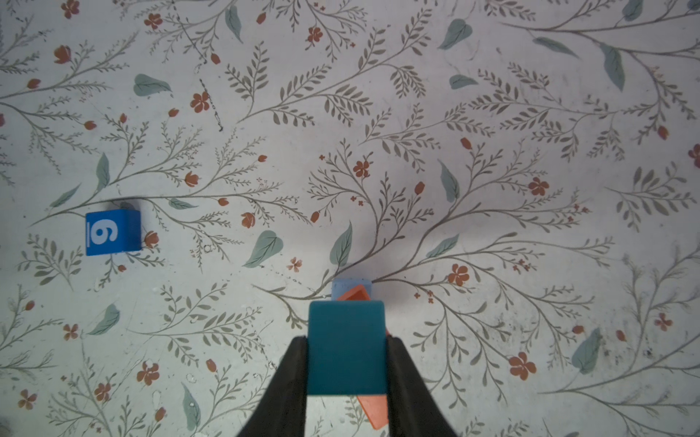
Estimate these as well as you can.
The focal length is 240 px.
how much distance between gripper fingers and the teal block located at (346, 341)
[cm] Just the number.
1
